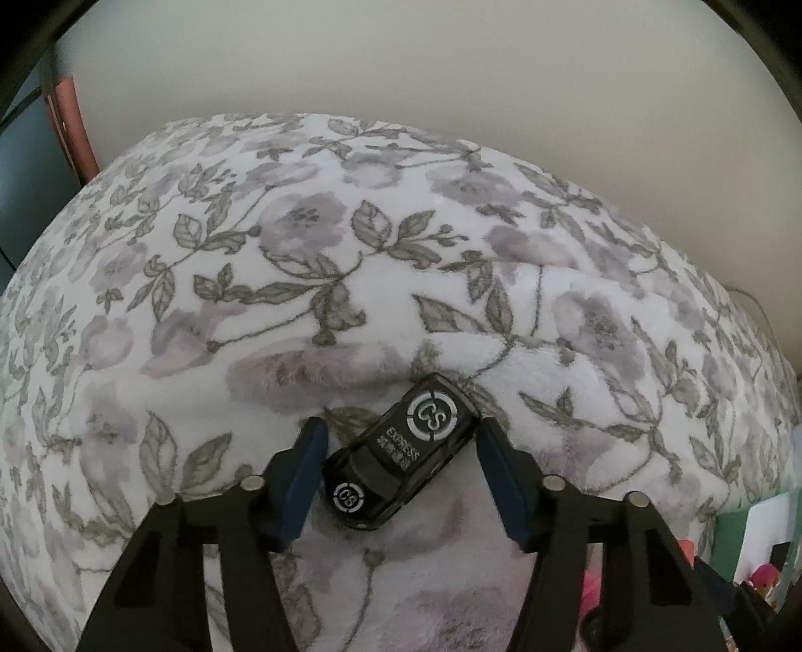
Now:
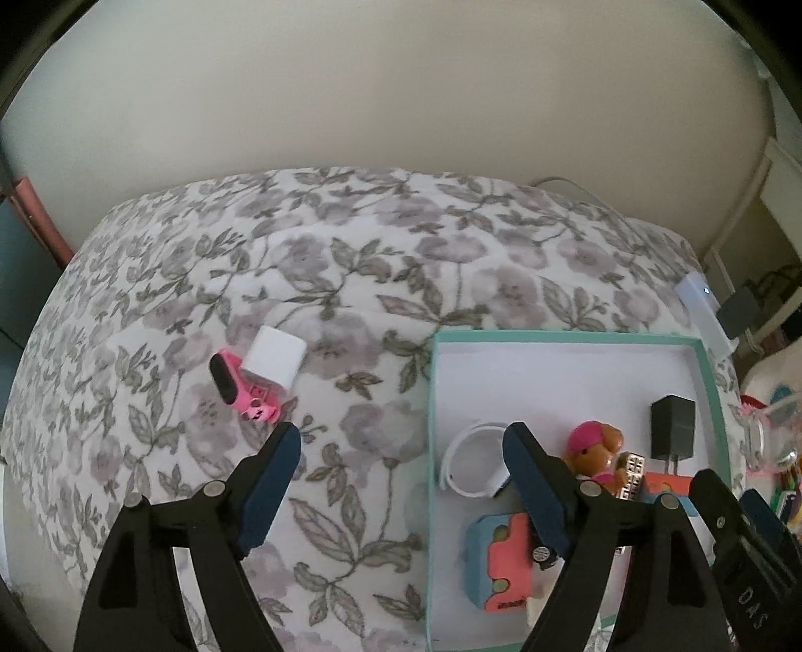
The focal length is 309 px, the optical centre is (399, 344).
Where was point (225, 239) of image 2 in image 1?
[428, 232]
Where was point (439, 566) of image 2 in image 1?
out of view
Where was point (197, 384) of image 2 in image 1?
[431, 592]
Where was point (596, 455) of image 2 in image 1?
out of view
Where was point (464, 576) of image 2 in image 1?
out of view
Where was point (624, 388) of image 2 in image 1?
out of view
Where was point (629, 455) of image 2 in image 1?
out of view
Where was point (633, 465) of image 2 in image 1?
out of view
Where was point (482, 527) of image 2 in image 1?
out of view
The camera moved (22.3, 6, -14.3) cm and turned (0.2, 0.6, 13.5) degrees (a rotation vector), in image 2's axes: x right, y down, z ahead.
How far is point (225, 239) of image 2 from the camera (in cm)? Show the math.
In image 1: (428, 232)
Lens distortion: too large to triangulate
Depth by eye: about 33.3 cm
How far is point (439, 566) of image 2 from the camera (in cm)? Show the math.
In image 1: out of view, so can't triangulate
Depth by eye: about 16.6 cm
